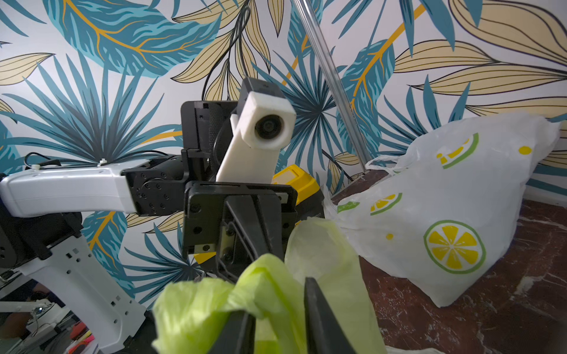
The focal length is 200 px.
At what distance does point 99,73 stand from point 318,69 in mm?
668

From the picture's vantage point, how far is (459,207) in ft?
0.940

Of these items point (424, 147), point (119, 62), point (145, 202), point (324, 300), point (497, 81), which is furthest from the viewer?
point (119, 62)

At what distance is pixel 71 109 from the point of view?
55.4 centimetres

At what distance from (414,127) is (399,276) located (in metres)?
0.395

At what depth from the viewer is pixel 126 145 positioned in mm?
599

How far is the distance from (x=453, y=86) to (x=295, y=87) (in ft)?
1.422

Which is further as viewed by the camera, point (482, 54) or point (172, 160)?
point (482, 54)

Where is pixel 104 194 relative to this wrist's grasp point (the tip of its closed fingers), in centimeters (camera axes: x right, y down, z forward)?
(-21.2, -2.8, 14.5)

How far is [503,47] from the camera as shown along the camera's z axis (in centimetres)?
32.0

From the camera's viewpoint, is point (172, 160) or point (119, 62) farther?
point (119, 62)

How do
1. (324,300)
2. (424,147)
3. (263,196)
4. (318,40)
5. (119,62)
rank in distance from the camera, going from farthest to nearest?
(318,40) → (119,62) → (424,147) → (263,196) → (324,300)

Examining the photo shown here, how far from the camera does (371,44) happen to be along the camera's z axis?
528 mm

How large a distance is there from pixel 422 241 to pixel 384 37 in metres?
0.452

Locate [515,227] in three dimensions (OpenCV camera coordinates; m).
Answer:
(0.289, 0.061, 0.243)

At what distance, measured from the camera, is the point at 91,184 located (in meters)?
0.239

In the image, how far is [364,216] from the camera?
1.293ft

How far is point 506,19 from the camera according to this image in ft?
0.995

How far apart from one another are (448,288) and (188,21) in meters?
0.809

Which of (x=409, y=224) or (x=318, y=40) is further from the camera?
(x=318, y=40)

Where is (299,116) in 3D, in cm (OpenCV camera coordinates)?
(7.4, -19.6, 72.0)

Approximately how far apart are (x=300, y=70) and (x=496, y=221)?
625mm

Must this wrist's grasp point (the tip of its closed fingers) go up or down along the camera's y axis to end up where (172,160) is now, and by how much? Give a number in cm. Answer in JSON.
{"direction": "up", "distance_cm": 6.8}

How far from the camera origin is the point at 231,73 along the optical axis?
25.12 inches

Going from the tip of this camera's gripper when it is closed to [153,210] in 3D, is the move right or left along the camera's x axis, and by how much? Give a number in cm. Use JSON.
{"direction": "left", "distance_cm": 14.9}

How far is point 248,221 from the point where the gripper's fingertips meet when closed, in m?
0.052

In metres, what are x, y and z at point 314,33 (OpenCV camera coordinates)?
(0.121, -0.440, 0.666)
